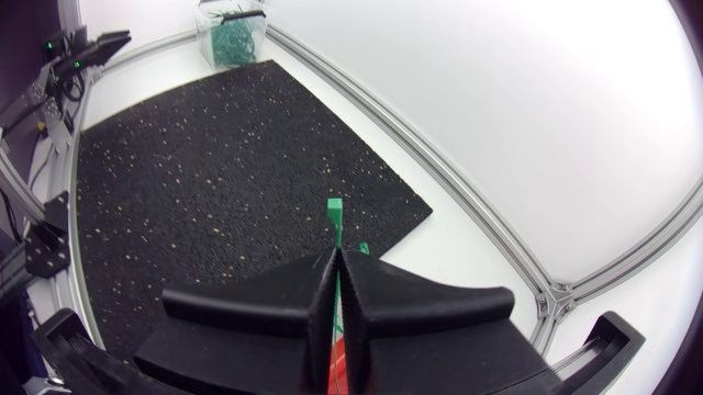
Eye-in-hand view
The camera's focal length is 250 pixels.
the surface at (288, 232) camera range:
35.6 centimeters
farther object (the surface at (478, 112) | the surface at (177, 98)):
the surface at (177, 98)
depth at the surface at (354, 22):
53.8 centimeters
